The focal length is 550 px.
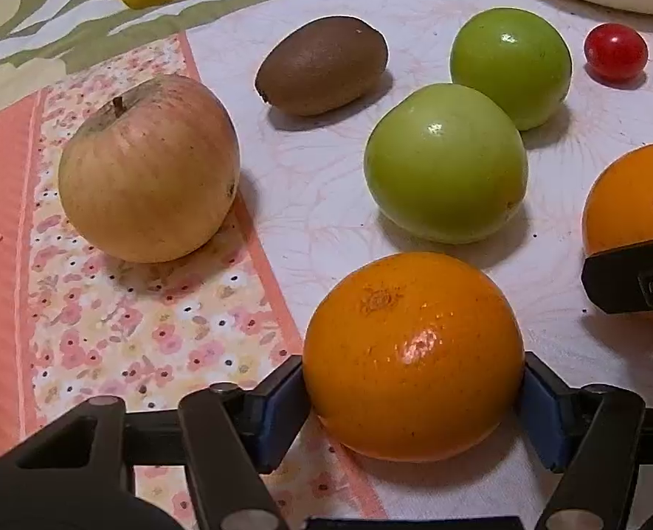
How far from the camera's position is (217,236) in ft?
0.729

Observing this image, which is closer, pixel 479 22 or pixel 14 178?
pixel 479 22

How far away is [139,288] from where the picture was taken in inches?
8.38

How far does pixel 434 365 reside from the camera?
11.9 cm

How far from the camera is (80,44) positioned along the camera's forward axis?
2.510 ft

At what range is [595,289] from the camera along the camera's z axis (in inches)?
5.68

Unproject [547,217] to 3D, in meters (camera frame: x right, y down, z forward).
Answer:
(0.083, -0.018, 0.196)

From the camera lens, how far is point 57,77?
0.695m

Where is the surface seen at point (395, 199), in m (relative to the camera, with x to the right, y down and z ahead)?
(0.022, -0.021, 0.175)

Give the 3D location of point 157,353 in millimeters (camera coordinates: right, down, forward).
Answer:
(-62, 32, 193)

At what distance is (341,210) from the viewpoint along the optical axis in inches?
8.58

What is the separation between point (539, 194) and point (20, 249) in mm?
241

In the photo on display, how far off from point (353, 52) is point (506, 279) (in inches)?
5.10

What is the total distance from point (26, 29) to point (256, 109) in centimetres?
89.0

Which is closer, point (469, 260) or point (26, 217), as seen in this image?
point (469, 260)

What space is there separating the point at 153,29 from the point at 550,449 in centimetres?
80.0

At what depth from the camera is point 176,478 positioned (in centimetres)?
16.0

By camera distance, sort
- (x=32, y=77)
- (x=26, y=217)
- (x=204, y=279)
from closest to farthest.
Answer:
1. (x=204, y=279)
2. (x=26, y=217)
3. (x=32, y=77)

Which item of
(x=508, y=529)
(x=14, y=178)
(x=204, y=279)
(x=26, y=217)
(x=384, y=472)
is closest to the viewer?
(x=508, y=529)

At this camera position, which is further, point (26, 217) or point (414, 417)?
point (26, 217)

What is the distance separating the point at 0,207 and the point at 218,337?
0.567 ft

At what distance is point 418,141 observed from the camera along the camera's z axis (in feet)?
0.552

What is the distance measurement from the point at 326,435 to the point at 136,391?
0.071m
